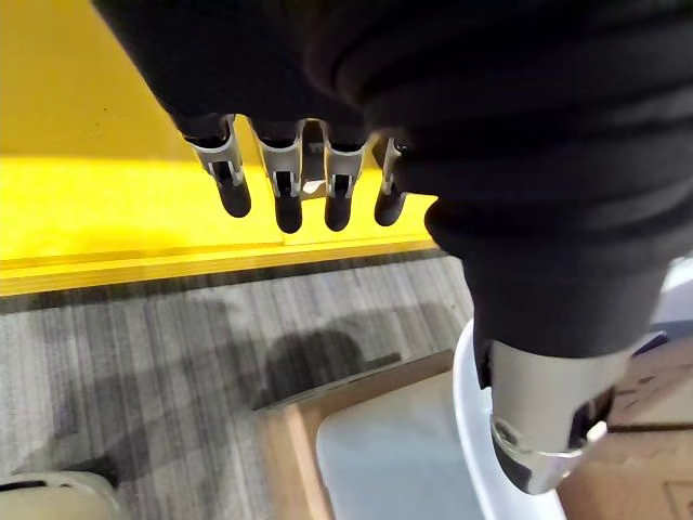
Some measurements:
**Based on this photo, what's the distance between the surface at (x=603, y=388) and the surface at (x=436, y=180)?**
I'd say 51 millimetres.

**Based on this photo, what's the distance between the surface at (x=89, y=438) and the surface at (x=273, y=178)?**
I'd say 489 millimetres.

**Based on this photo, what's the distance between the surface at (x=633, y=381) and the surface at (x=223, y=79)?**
I'd say 287 millimetres.

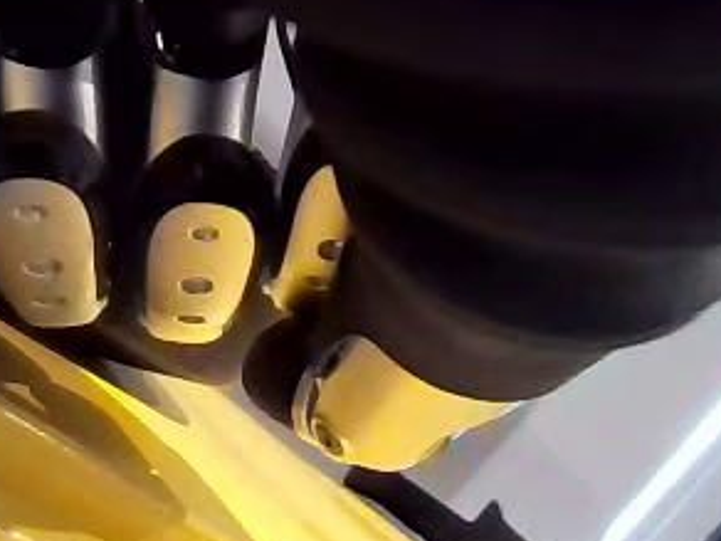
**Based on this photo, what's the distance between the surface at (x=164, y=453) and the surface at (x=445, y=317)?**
I'd say 34 millimetres.

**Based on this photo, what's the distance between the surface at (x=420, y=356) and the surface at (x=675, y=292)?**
I'd say 24 millimetres.

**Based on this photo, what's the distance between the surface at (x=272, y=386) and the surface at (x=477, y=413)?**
I'd say 30 millimetres.

